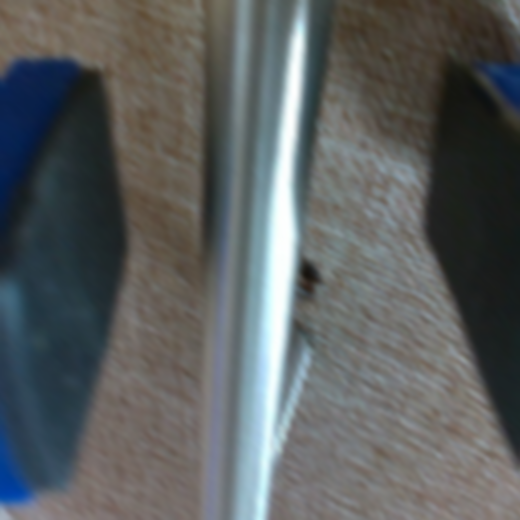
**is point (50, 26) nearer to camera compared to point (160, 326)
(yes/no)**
Yes

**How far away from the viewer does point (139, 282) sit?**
Roughly 0.111 m from the viewpoint.

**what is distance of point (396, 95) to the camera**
Its depth is about 0.074 m.

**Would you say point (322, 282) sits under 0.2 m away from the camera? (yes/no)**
Yes

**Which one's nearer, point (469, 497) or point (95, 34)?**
Point (95, 34) is closer to the camera.

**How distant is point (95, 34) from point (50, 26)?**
Estimated: 0.009 m.

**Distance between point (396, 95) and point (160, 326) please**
About 0.067 m apart.

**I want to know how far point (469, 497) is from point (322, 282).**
Somewhere around 0.052 m.

